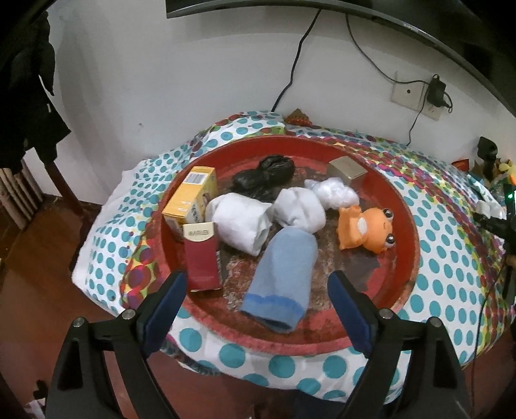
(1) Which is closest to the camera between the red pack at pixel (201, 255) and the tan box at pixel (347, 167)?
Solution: Going with the red pack.
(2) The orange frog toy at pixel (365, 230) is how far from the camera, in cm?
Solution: The camera is 19.4 cm from the orange frog toy at pixel (365, 230).
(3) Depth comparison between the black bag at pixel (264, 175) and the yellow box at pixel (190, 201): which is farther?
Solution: That would be the black bag.
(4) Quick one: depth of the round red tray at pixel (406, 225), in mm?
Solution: It's 207 mm away.
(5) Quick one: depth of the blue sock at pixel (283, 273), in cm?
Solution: The depth is 15.7 cm.
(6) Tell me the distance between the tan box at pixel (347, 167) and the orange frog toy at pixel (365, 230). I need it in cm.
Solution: 10.8 cm or so.
